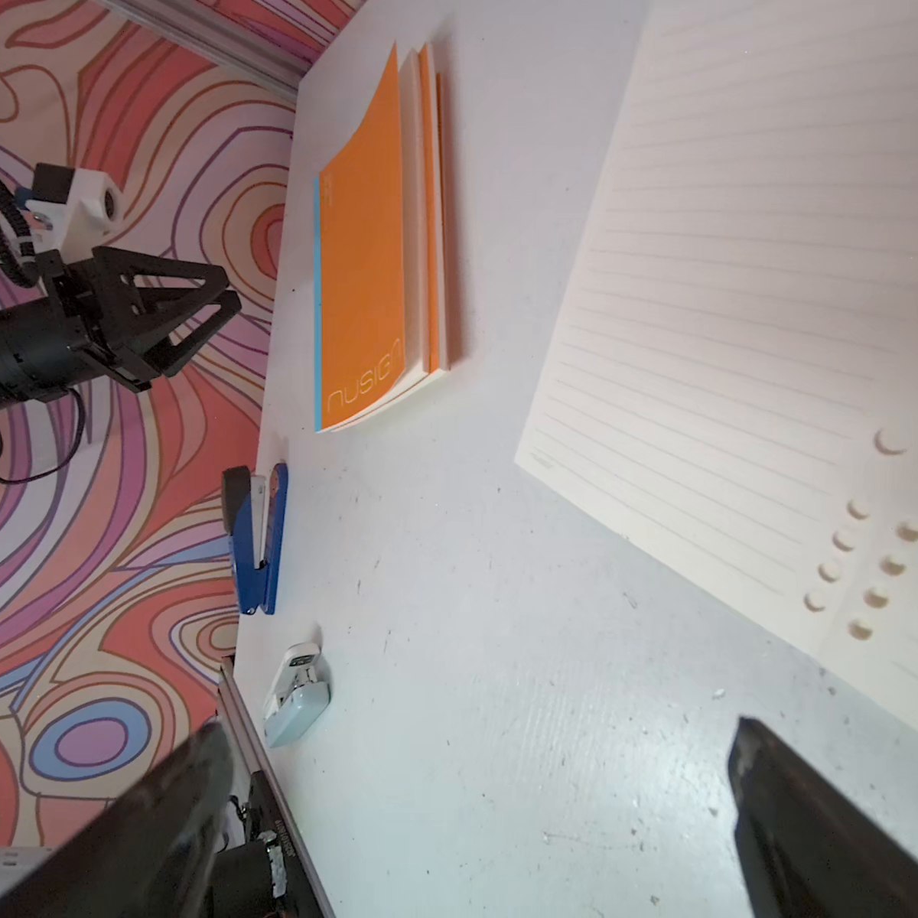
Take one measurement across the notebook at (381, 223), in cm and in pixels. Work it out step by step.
Physical span ≈ 22.9 cm
Edges: (381, 79), (381, 408)
Span in pixels = 408 − 79 = 329 px
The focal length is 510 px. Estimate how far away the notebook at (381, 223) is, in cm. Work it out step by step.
Depth = focal length × physical span ÷ span in pixels = 510 × 22.9 ÷ 329 = 35.5 cm
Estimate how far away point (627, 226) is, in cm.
22.1
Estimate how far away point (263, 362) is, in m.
0.703
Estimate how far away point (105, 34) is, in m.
0.569
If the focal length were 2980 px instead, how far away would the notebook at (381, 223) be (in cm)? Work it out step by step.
Depth = focal length × physical span ÷ span in pixels = 2980 × 22.9 ÷ 329 = 207.4 cm
